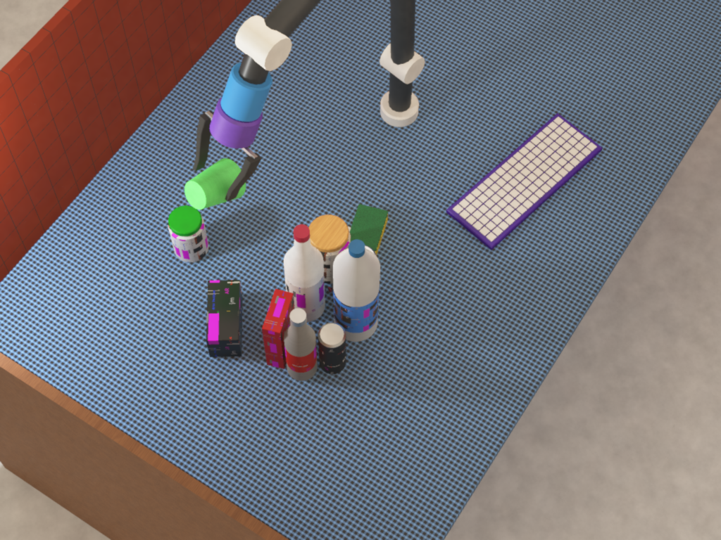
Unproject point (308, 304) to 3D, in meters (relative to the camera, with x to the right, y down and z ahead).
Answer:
(-0.103, 0.069, 2.447)

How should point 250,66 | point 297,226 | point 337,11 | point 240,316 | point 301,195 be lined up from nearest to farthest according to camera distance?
point 250,66
point 297,226
point 240,316
point 301,195
point 337,11

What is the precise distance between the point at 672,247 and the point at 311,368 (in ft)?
4.411

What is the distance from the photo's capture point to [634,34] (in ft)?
9.421

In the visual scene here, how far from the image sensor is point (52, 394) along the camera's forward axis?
81.77 inches

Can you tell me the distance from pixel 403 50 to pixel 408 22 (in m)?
0.092

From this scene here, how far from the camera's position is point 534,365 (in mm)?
2473

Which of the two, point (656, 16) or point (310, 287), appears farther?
point (656, 16)

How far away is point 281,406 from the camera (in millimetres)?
2428

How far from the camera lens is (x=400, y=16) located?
242.8 cm

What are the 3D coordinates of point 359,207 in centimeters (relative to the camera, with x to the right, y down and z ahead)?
(-0.2, -13.2, 260.2)

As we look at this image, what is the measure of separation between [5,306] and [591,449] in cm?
145.3

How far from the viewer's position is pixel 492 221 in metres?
2.613

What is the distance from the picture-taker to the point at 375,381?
2.454m

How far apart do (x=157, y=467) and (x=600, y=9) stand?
156.5cm

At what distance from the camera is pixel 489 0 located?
2916mm

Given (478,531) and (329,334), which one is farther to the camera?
(478,531)
